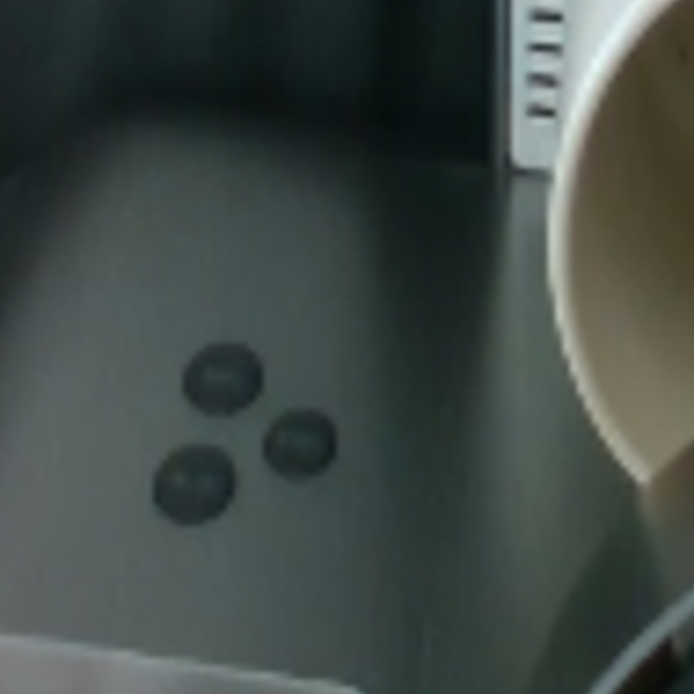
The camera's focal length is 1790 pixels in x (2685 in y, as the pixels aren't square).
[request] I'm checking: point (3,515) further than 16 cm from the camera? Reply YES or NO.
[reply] YES
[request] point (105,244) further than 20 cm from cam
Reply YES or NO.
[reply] YES
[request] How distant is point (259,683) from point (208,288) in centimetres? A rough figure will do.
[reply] 8
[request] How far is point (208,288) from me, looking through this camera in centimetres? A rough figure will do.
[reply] 39
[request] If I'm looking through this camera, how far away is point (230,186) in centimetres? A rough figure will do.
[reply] 42
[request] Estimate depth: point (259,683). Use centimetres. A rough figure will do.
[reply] 33
